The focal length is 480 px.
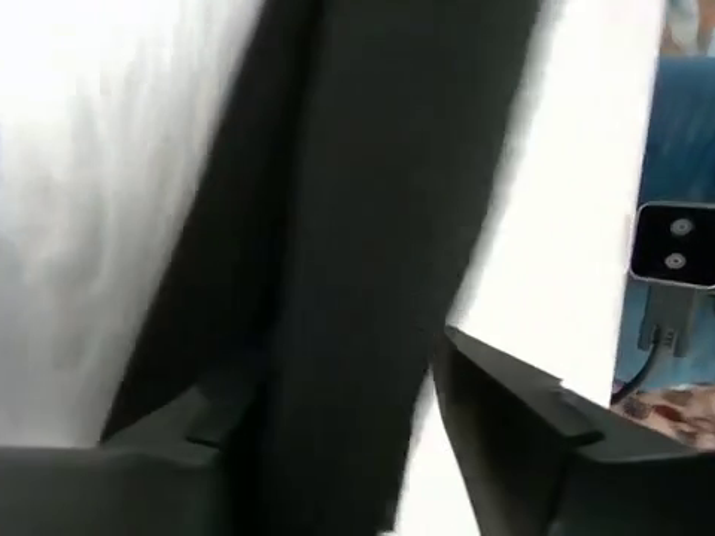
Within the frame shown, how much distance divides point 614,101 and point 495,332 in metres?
0.139

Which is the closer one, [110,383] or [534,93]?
[110,383]

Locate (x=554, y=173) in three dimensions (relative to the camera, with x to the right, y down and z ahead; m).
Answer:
(0.081, -0.039, 0.207)

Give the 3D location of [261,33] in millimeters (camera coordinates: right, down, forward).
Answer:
(-20, -49, 99)

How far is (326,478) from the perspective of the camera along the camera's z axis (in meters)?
0.084

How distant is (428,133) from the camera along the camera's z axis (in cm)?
9.6

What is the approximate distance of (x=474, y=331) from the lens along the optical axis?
0.178 metres

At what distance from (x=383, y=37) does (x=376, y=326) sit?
5.9cm

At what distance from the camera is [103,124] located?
77 millimetres

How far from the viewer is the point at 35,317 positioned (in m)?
0.073

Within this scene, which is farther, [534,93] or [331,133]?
[534,93]

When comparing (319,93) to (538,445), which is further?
(319,93)

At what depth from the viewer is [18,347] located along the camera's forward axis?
7.2 centimetres

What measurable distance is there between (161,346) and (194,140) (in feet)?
0.131

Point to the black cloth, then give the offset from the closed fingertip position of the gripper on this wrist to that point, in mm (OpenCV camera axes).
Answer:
(382, 224), offset (3, -29, -17)

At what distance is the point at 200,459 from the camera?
5.0cm

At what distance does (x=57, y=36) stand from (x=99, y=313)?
45 millimetres

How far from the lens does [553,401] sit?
0.235 feet
